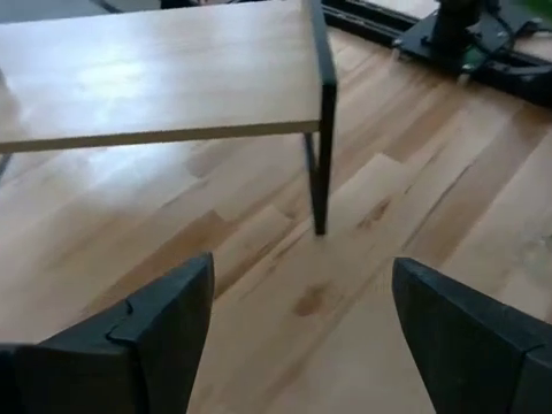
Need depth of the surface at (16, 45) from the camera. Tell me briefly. About 0.363m.
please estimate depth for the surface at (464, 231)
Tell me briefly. Its depth is about 0.374m.
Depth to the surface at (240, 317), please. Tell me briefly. Close to 0.334m.
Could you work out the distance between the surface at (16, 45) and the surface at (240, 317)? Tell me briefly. 0.344m
